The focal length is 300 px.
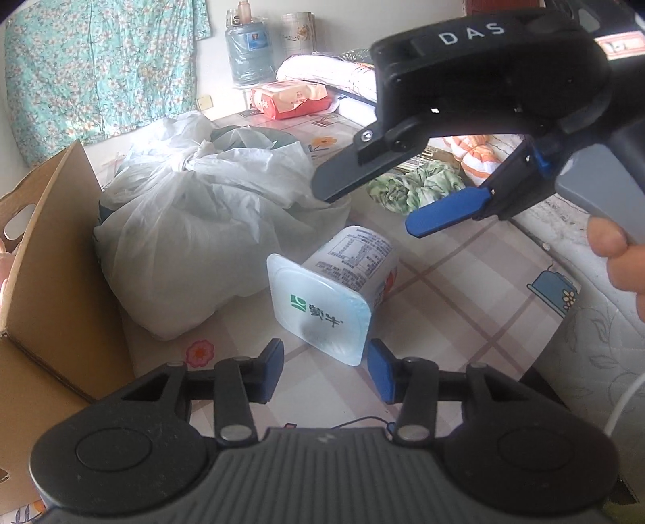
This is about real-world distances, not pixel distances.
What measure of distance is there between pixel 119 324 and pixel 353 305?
0.199 m

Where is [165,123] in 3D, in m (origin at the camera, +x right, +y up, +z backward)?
(-0.148, 0.139, -0.225)

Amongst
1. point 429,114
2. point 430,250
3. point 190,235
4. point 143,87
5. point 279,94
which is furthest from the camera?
point 143,87

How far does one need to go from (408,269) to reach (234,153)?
0.522ft

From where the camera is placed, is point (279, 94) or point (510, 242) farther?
point (279, 94)

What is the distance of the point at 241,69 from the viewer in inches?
53.93

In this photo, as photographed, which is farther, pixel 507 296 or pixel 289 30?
pixel 289 30

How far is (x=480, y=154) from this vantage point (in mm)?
258

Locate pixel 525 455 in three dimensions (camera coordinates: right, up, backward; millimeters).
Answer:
(43, -39, -45)

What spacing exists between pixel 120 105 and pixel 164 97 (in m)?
0.284

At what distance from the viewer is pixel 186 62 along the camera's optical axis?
51.50 inches

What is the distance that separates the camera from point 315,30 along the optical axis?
148.1cm

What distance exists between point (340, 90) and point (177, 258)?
474 millimetres

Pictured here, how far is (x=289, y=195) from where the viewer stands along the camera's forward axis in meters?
0.218

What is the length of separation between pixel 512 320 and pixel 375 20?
7.715 feet

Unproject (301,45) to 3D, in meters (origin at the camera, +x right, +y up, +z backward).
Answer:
(-0.145, 1.391, -1.445)

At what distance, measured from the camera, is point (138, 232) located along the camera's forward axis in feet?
0.591

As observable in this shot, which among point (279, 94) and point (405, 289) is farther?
point (279, 94)

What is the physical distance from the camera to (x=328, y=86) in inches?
20.04

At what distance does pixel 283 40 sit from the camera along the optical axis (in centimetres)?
141.2

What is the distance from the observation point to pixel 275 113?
0.483 m

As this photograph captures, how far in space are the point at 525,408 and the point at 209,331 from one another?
20.4 cm

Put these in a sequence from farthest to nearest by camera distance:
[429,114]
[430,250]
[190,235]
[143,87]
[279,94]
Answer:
[143,87]
[279,94]
[430,250]
[190,235]
[429,114]
